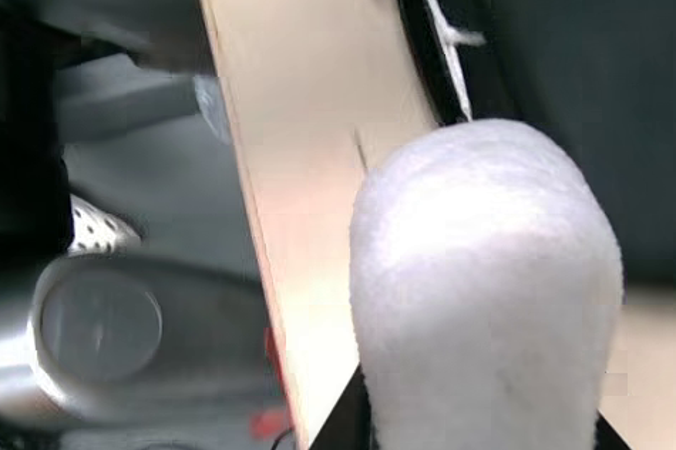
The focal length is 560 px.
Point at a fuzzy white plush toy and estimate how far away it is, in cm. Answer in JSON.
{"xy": [484, 353], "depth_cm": 5.6}
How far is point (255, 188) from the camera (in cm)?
20.7
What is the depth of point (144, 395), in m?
0.309
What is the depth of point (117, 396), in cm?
29.5
